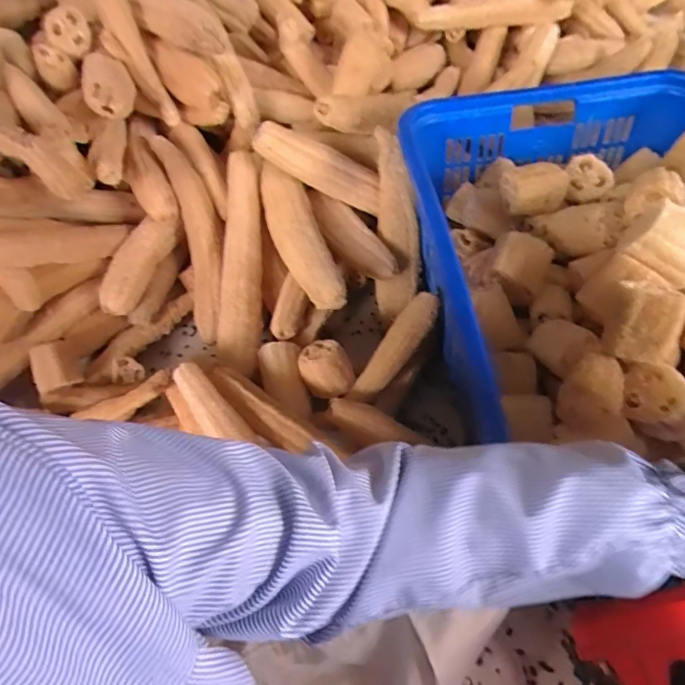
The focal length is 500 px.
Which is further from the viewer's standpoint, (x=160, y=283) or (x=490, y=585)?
(x=160, y=283)

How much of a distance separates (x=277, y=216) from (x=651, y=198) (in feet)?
2.200

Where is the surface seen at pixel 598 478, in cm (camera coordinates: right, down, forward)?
(14.0, 7.5, 26.8)

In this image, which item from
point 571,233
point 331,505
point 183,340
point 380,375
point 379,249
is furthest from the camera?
point 183,340

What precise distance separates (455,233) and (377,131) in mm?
343

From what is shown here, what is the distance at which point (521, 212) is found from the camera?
913 mm

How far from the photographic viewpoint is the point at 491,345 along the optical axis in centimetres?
77.8

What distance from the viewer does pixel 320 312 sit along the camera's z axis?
1.009 m

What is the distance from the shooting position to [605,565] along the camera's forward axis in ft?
0.942

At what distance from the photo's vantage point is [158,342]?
1.154m

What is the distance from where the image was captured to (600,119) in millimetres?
1001

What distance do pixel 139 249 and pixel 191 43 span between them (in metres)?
0.434

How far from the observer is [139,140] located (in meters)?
1.137

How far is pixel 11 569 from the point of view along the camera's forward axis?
0.175 metres

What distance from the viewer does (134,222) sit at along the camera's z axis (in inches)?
46.68

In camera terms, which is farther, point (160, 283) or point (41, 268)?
point (160, 283)

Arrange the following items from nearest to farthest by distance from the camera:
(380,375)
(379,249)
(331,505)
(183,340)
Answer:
(331,505) → (380,375) → (379,249) → (183,340)

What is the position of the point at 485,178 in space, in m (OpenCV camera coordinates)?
(0.295, -0.338, 1.038)

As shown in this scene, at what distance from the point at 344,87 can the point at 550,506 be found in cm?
118.3

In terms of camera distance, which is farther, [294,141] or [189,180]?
[189,180]

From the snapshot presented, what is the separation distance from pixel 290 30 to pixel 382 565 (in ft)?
3.903

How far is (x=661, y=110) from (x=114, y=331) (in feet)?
3.999

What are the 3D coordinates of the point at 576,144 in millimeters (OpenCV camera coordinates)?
(484, -407, 1033)
